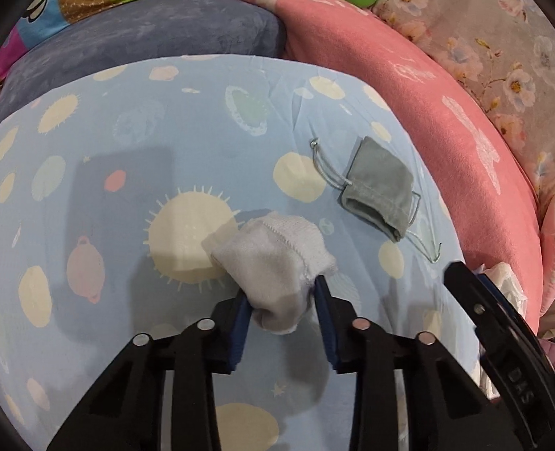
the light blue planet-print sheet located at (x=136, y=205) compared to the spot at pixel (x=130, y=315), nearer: spot at pixel (x=130, y=315)
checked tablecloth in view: N.
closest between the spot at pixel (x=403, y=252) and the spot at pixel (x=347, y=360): spot at pixel (x=347, y=360)
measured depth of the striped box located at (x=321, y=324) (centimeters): Not in view.
